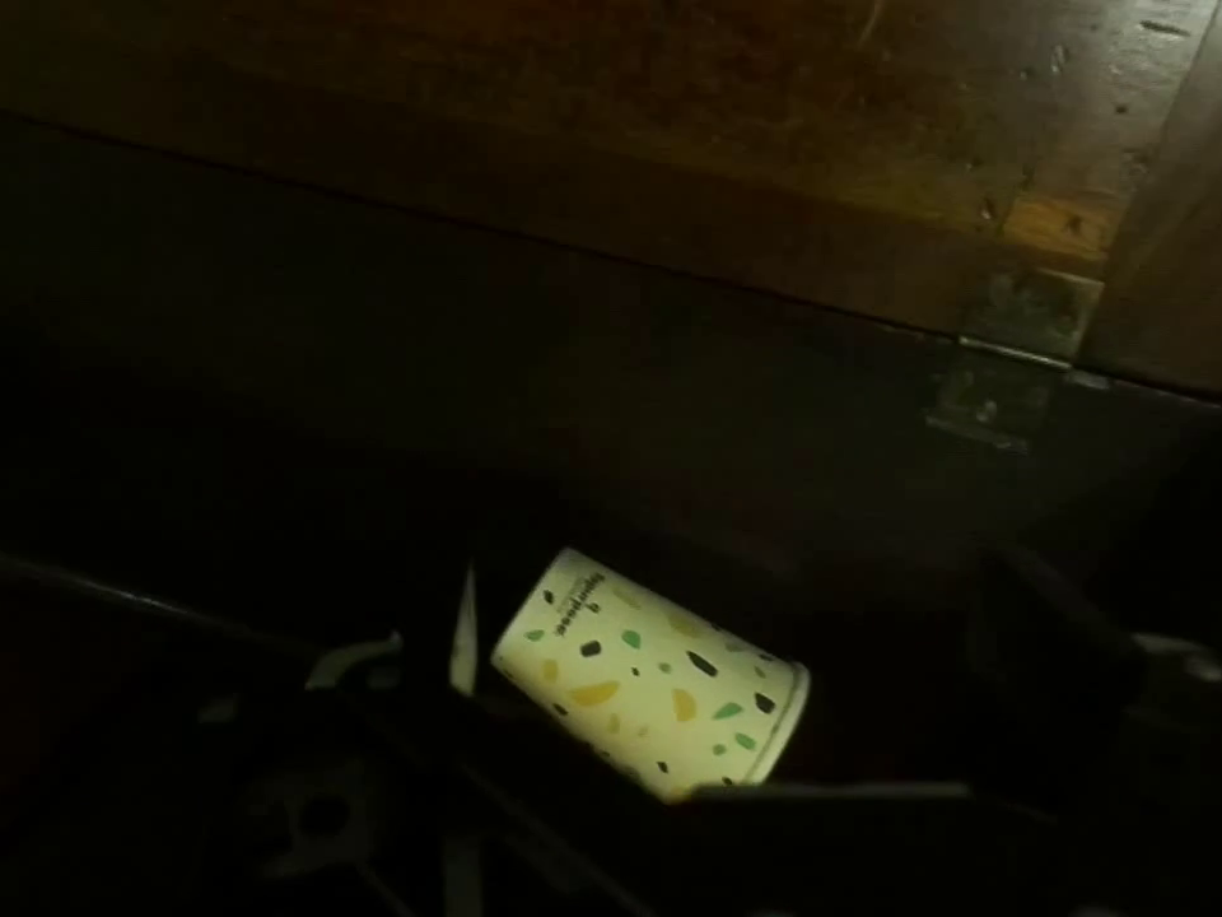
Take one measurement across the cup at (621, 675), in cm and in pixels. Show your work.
Real size ≈ 11.2 cm
Edge pixels: (511, 619), (781, 756)
Apparent size = √((781 − 511)² + (756 − 619)²) = 303 px
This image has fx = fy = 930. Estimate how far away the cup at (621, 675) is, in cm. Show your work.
Depth = focal length × real size ÷ apparent size = 930 × 11.2 ÷ 303 = 34.4 cm
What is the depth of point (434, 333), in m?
0.39
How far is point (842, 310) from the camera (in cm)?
35.7
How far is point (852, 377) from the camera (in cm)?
36.6
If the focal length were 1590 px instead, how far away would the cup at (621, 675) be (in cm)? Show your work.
Depth = focal length × real size ÷ apparent size = 1590 × 11.2 ÷ 303 = 58.8 cm
